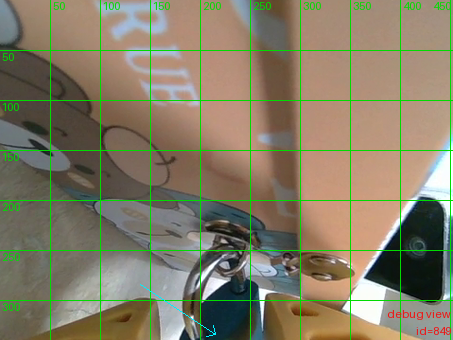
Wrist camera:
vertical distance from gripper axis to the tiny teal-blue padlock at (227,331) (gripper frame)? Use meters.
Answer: Down by 0.002 metres.
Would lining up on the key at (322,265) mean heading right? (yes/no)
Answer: Yes.
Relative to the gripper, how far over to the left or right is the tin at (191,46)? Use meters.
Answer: Left by 0.002 metres.
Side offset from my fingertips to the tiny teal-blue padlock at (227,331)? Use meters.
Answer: Right by 0.005 metres.
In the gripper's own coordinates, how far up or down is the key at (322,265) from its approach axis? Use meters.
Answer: Up by 0.023 metres.
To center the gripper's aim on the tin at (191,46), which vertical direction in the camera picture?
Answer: Up.
